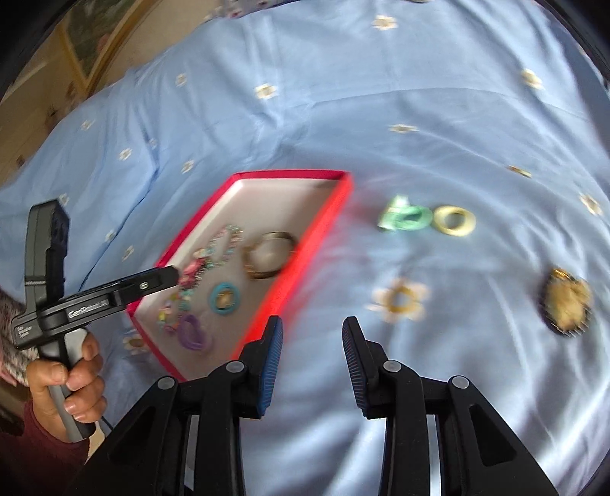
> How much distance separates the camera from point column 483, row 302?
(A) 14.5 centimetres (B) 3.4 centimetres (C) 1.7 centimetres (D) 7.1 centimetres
A
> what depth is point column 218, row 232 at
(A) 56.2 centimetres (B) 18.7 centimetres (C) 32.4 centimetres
C
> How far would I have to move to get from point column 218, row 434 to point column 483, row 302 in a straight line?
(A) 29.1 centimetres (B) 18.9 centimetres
B
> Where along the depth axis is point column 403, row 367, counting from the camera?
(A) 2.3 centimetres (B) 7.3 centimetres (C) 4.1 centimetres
B
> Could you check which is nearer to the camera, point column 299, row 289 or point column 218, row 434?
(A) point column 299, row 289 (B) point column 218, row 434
B
